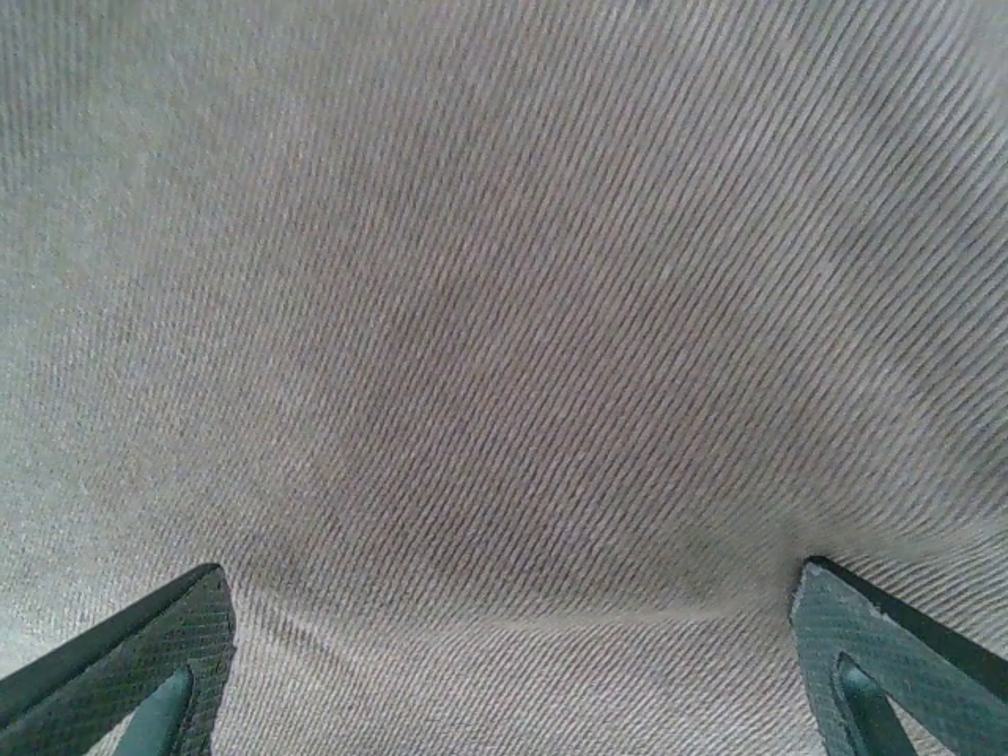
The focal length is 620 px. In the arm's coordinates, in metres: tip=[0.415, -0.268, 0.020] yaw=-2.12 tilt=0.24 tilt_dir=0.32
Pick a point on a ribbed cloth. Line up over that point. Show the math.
Ribbed cloth: at (506, 347)
Spot straight below the gripper: (523, 558)
Offset right in the picture ~ -0.002 m
Offset up in the picture ~ 0.036 m
Picture right, in the arm's axes = (cos(yaw), sin(yaw)) = (cos(-2.12), sin(-2.12)) = (-0.522, -0.853)
Picture up, in the arm's axes = (-sin(yaw), cos(yaw)) = (0.853, -0.522)
Move = offset right * picture right + offset up * picture up = -0.002 * (-0.522, -0.853) + 0.036 * (0.853, -0.522) = (0.032, -0.017) m
New position = tip + move = (0.415, -0.268) + (0.032, -0.017) = (0.447, -0.285) m
Length of the move = sqrt(0.032**2 + (-0.017)**2) = 0.036 m
Lined up already (within 0.02 m)? 0.036 >= 0.02, so no
